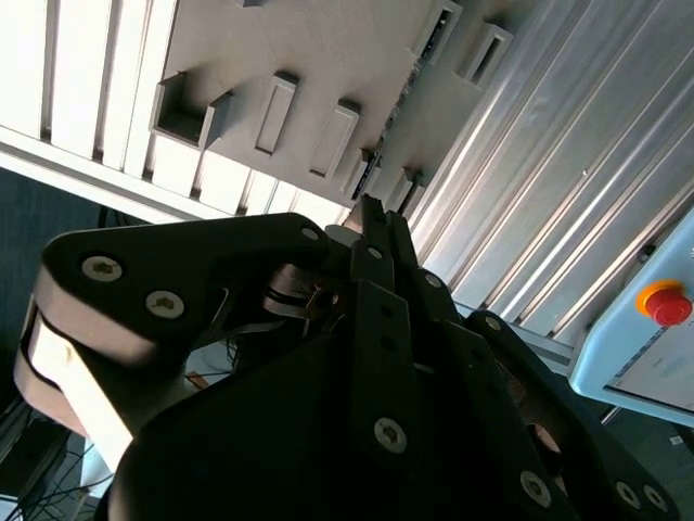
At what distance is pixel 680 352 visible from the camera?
382mm

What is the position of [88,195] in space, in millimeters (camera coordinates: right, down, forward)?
(-215, -51, 356)

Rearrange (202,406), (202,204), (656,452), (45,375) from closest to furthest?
(202,406) < (45,375) < (202,204) < (656,452)

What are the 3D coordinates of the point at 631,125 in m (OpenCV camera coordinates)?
(0.210, -0.097, 0.312)

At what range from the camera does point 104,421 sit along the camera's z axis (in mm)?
71

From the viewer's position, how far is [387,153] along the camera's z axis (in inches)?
12.71

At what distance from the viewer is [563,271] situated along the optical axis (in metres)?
0.380

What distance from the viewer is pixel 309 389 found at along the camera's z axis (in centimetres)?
7.7

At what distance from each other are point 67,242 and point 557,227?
36.1cm

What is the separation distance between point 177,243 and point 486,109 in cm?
27.6

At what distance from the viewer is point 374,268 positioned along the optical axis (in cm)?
11.6

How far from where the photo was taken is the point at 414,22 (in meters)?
0.275

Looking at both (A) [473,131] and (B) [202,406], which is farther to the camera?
(A) [473,131]

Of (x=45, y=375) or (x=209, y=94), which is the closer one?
(x=45, y=375)

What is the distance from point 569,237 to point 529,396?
0.296m

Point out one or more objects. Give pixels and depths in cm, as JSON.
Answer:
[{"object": "ram", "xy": [405, 91], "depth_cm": 29.6}]

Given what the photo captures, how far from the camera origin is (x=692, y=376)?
1.302ft

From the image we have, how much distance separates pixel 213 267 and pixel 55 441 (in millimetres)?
2190
